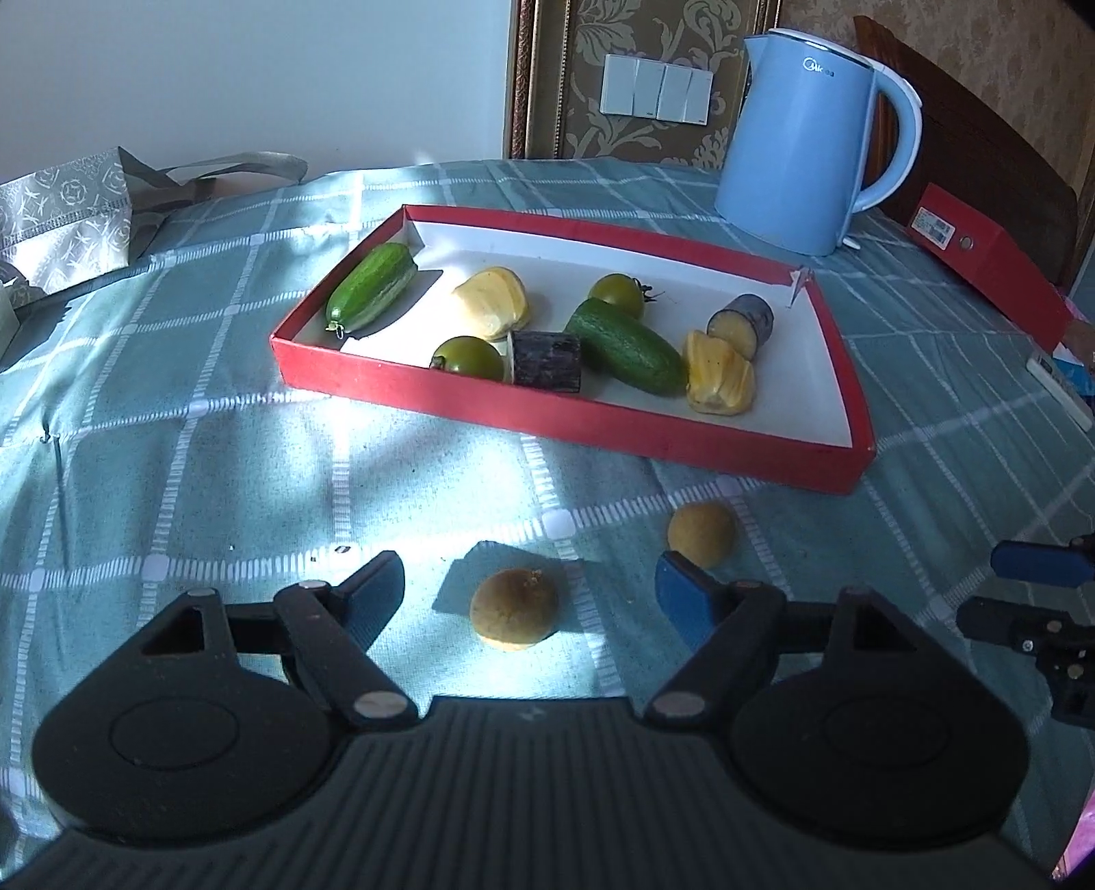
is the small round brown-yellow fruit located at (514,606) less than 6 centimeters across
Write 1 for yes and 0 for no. 1
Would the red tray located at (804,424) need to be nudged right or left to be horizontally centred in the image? left
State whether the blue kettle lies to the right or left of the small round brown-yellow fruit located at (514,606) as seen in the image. right
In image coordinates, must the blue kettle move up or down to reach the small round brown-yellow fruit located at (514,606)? down
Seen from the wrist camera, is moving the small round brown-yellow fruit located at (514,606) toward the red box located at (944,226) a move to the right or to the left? right
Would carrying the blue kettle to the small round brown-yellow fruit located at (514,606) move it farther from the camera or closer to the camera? closer
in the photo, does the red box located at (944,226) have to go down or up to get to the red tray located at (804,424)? down
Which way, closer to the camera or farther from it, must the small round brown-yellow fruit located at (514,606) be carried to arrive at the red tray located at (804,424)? farther
